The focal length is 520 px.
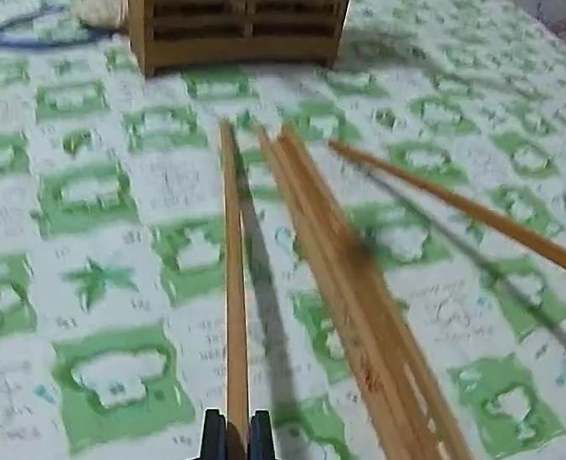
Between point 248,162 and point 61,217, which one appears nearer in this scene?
point 61,217

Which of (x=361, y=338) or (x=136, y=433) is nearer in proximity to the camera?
(x=136, y=433)

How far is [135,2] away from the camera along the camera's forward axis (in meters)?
0.309

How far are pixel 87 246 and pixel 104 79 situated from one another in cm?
14.8

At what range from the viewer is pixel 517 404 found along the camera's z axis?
18.3 centimetres

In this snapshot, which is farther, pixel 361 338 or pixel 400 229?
pixel 400 229

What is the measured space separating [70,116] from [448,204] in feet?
0.703

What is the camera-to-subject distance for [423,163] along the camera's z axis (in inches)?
11.49

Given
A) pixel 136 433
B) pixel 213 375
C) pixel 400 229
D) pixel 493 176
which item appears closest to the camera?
pixel 136 433

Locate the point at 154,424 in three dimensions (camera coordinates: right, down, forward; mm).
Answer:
(-42, 63, 155)

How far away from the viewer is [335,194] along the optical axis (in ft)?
0.841

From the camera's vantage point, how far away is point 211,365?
0.576ft

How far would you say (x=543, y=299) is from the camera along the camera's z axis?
0.750 feet

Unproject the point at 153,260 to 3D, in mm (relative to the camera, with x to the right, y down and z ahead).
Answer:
(-53, 12, 206)

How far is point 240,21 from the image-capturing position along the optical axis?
1.041 ft

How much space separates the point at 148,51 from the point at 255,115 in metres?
0.082

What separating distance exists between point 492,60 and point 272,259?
35.2 centimetres

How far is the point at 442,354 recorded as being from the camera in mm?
196

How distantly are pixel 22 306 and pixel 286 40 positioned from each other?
24.9cm

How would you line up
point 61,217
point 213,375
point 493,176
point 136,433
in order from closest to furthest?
point 136,433
point 213,375
point 61,217
point 493,176

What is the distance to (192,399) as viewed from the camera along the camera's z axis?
0.541 ft

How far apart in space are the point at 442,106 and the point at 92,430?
306 millimetres

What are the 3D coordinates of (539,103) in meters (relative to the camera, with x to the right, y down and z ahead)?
(0.223, -0.115, 0.400)
